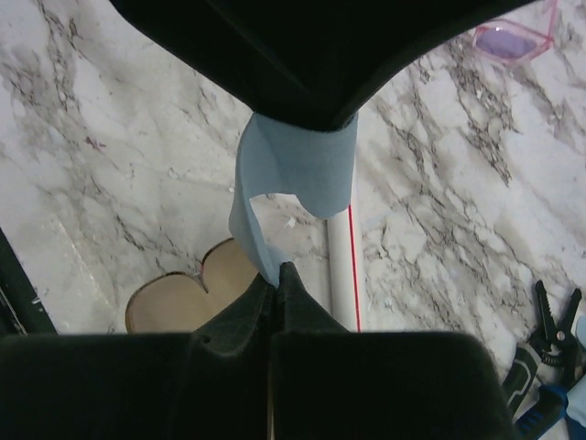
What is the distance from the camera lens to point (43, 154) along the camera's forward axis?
0.245 meters

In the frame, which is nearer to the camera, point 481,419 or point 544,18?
point 481,419

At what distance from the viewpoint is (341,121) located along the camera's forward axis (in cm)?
9.6

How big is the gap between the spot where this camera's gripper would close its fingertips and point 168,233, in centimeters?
13.9

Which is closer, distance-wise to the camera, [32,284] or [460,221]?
[32,284]

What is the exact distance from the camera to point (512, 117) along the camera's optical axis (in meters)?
0.343

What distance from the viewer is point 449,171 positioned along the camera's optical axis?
319 mm

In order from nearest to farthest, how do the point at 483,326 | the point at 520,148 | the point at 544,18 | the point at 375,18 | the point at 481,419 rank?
1. the point at 481,419
2. the point at 375,18
3. the point at 483,326
4. the point at 520,148
5. the point at 544,18

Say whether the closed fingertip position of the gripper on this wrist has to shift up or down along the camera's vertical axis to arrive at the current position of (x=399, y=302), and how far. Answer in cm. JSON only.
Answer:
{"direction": "down", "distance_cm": 4.5}

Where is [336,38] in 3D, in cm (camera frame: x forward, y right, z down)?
(7.2, 0.8, -3.7)

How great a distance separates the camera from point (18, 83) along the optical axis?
0.811 ft

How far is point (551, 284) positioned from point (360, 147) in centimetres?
22.1

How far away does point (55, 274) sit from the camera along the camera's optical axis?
0.779ft

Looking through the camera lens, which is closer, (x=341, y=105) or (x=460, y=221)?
(x=341, y=105)

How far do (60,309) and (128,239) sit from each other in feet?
0.202

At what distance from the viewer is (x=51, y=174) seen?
0.804 ft

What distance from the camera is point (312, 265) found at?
0.916 ft

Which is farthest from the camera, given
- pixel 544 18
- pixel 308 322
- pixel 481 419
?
pixel 544 18

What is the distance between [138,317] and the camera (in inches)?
8.22

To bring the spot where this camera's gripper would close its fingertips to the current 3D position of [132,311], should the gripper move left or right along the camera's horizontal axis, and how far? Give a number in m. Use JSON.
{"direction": "left", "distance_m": 0.088}

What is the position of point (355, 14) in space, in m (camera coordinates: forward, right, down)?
(0.065, 0.011, -0.038)

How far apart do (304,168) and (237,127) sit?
0.173 meters

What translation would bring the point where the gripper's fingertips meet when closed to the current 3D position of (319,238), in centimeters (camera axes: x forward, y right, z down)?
(13.4, 2.4, -0.7)

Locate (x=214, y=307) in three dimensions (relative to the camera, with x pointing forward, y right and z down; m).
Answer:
(0.256, -0.058, 0.061)

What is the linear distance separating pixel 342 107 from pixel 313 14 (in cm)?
2.5

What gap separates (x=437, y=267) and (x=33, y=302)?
0.987 feet

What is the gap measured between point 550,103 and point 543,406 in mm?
284
